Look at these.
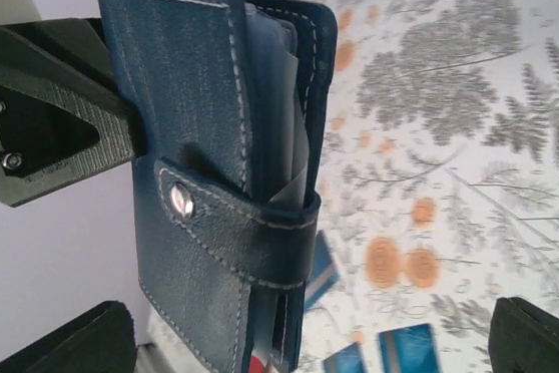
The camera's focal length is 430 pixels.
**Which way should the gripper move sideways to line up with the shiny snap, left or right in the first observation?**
left

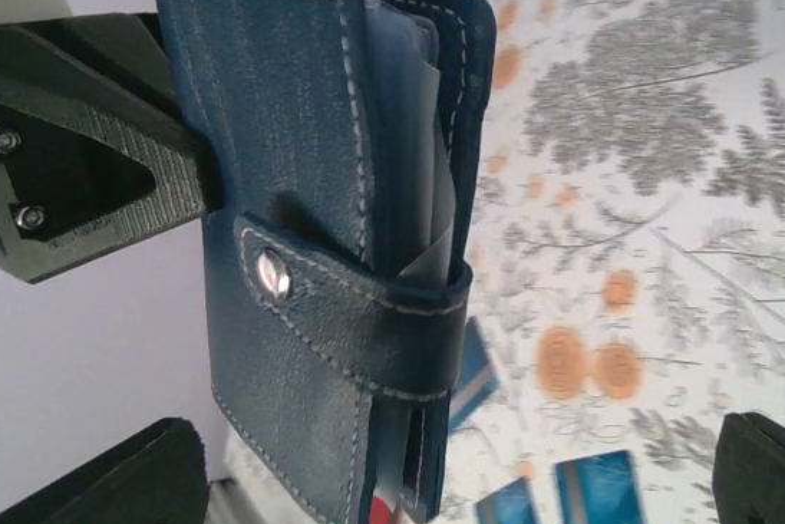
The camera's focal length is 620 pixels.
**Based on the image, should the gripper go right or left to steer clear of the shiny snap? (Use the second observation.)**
right

